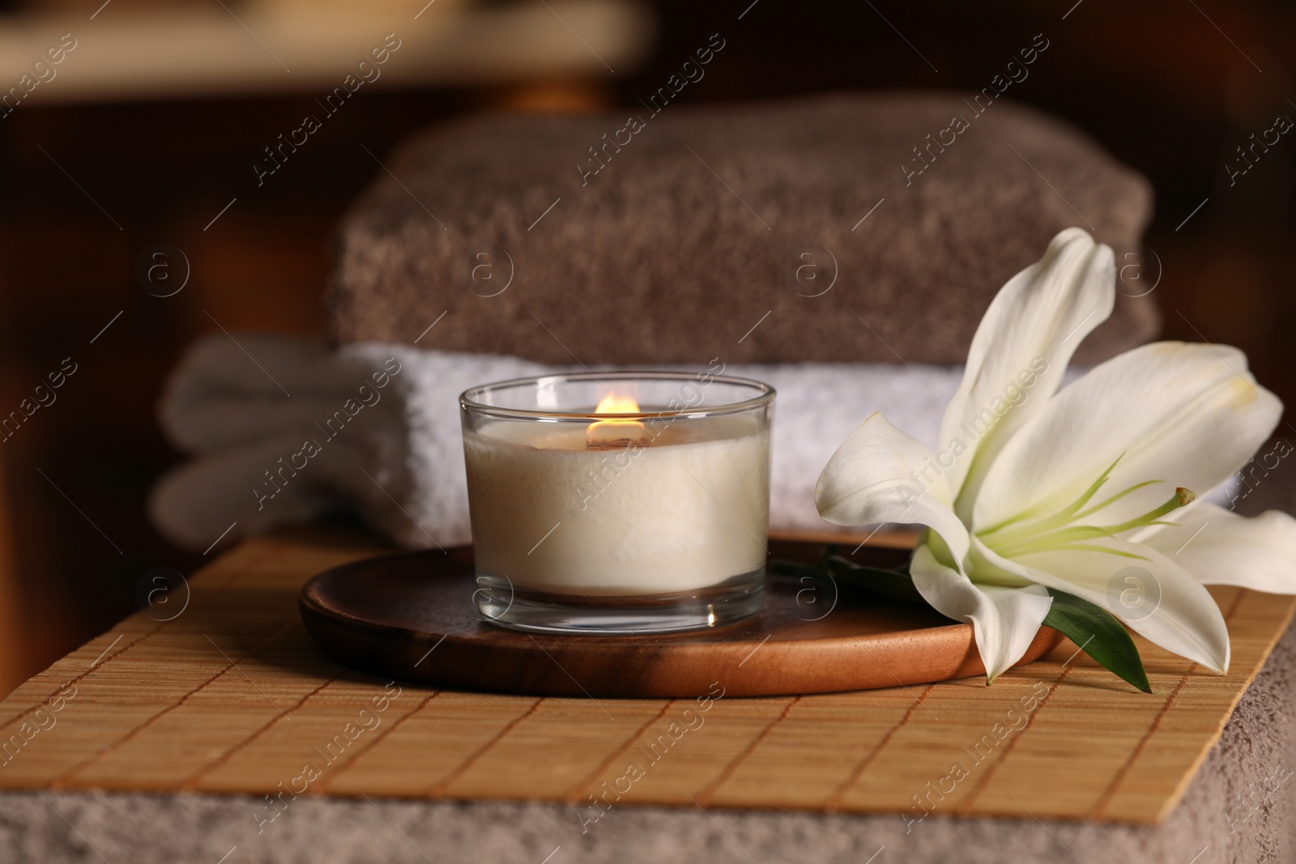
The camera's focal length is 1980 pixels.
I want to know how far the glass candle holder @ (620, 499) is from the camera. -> About 19.9 in
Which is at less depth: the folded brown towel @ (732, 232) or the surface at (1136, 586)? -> The surface at (1136, 586)
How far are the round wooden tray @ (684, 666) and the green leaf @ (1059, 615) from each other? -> About 4.0 in
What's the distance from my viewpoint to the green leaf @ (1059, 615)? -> About 20.3 in
